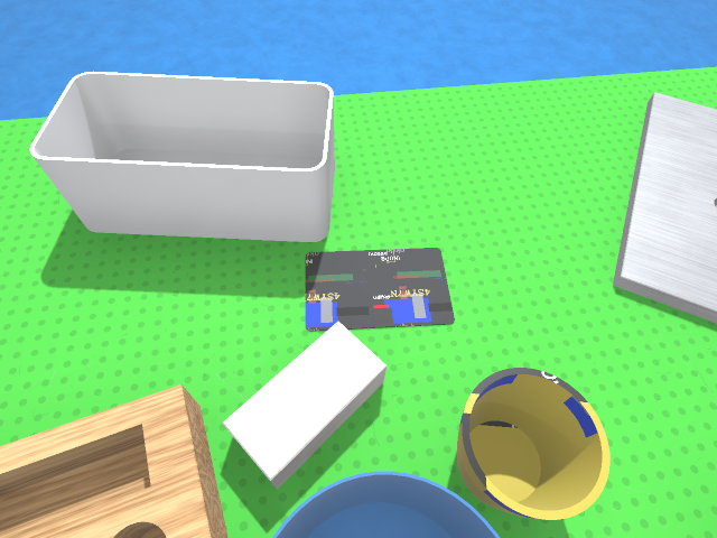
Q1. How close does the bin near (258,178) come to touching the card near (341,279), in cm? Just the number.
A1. 0.8

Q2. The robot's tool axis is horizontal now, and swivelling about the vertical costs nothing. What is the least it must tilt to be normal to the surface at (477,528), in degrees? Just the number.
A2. 6

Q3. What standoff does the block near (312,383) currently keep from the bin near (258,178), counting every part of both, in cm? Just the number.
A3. 7.0

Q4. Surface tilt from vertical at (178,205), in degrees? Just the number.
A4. 0

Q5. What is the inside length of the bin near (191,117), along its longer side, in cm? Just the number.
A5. 15.4

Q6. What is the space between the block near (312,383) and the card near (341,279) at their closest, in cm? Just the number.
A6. 0.7

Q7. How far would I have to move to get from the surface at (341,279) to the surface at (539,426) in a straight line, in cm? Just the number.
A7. 13.3

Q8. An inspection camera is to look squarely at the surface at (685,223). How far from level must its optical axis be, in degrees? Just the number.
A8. 90

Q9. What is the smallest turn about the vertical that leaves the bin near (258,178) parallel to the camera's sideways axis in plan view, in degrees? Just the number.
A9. 2

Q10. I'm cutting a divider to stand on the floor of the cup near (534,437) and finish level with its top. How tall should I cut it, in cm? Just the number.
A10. 4.6

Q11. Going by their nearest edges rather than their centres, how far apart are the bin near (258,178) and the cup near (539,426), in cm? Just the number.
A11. 13.3

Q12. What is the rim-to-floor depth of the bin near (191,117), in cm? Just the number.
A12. 6.0

